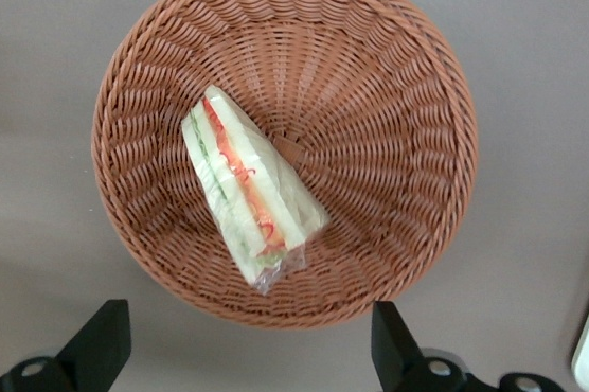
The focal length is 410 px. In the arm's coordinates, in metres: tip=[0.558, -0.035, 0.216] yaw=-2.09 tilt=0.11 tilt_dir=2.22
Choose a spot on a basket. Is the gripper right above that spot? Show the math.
Basket: at (341, 71)
Going straight down, the gripper lands at: (271, 216)
Offset right in the picture ≈ 0.052 m
Offset up in the picture ≈ 0.086 m
Picture right, in the arm's axes = (cos(yaw), sin(yaw)) = (cos(-2.09), sin(-2.09)) = (-0.496, -0.868)
Picture up, in the arm's axes = (-sin(yaw), cos(yaw)) = (0.868, -0.496)
Move = offset right × picture right + offset up × picture up = 0.052 × (-0.496, -0.868) + 0.086 × (0.868, -0.496) = (0.049, -0.088) m
Goal = tip + move = (0.558, -0.035) + (0.049, -0.088) = (0.607, -0.123) m
Length of the move = √(0.049² + (-0.088)²) = 0.101 m
Lined up (within 0.02 m)? 0.101 ≥ 0.02, so no
